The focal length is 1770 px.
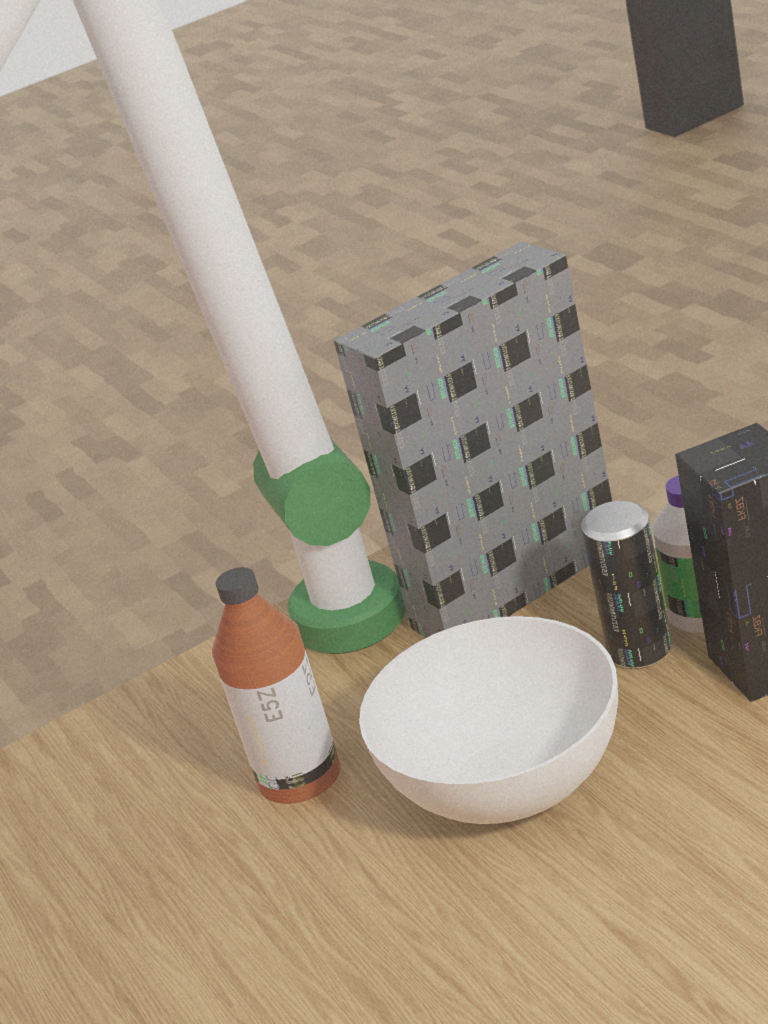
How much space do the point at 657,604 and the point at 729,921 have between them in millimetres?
301

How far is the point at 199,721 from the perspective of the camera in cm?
151.4

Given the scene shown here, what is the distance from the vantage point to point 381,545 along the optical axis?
9.481 ft

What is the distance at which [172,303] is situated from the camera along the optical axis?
392.9 centimetres

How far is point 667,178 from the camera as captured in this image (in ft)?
12.77

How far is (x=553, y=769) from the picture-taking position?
4.085ft

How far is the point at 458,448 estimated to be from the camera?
4.740 ft

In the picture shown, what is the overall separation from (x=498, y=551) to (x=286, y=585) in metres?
1.37

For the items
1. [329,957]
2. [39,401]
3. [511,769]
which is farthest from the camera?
[39,401]

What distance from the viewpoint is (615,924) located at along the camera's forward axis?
1.21m

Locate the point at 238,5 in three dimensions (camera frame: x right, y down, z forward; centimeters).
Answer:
(-48.7, -169.5, 593.7)

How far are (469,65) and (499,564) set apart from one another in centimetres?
357.7

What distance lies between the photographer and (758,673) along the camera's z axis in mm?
1361

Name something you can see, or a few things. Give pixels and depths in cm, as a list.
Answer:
- bottle (272, 694): 134.0 cm
- bowl (492, 717): 140.7 cm

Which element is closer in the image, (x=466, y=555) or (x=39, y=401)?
(x=466, y=555)

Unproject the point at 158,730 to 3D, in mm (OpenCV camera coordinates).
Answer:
(-193, 187, 1517)

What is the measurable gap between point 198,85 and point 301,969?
435.9 cm

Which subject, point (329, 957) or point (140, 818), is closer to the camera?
point (329, 957)
